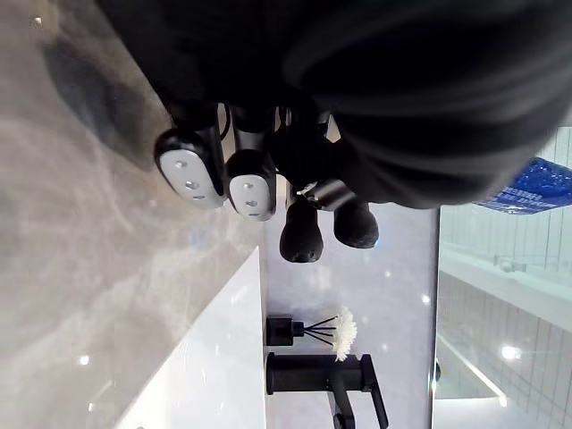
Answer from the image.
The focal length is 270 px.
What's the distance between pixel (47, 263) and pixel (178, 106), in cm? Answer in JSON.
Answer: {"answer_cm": 5}
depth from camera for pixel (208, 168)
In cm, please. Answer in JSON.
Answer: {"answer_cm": 10}
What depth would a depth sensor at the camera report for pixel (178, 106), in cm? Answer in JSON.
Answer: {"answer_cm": 8}
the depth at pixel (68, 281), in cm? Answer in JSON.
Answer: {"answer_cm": 7}
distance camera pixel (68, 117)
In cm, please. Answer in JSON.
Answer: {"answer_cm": 7}
